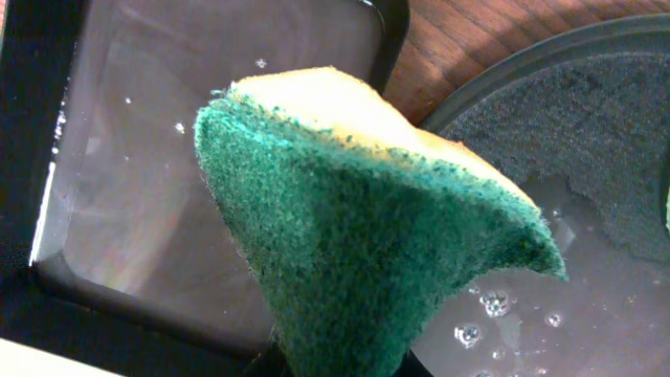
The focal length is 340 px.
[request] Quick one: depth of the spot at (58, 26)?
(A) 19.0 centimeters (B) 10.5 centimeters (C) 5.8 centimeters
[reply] A
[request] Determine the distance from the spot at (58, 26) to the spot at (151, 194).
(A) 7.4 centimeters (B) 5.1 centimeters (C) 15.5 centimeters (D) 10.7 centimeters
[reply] D
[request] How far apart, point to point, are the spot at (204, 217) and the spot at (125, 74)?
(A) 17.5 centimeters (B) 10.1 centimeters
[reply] B
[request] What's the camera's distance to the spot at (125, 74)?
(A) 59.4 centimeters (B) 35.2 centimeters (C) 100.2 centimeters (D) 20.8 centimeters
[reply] D
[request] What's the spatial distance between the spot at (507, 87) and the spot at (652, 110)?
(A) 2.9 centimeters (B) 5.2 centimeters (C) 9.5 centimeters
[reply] C
